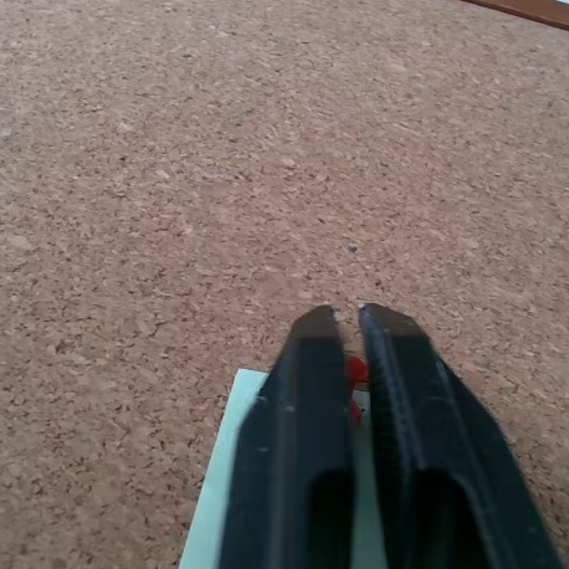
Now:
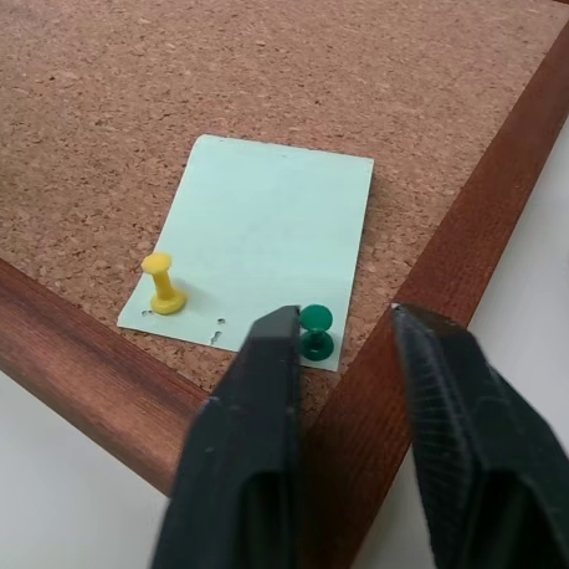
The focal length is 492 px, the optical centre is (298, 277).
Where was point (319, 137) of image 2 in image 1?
hidden
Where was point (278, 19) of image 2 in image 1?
[310, 114]
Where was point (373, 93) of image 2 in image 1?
[457, 261]
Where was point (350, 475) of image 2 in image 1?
out of view
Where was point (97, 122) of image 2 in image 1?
[59, 346]
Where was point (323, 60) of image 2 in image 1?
[379, 193]
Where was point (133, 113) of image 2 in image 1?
[112, 324]
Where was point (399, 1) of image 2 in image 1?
[467, 72]
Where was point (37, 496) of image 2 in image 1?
out of view
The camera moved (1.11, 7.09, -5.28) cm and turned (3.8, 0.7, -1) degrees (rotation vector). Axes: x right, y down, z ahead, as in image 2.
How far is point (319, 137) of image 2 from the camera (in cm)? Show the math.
Match in image 1: hidden, so can't triangulate
Estimated depth ≈ 15.6 cm
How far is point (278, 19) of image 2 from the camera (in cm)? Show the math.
Match in image 1: (310, 114)
Lens distortion: small
With the camera's turn undone = (310, 114) rotated by (-3.8, -0.7, 1) degrees = (306, 150)
Parallax in y = 150 - 19 = 131 px
Pixels from centre = 150 - 277 = -127 px
Depth = (focal length · move down - pixels from centre · move ahead) / parallax = (492 · 7.09 - (-127) · (-5.28)) / 131 = (3488.28 - 670.56) / 131 = 2817.72 / 131 = 21.5 cm
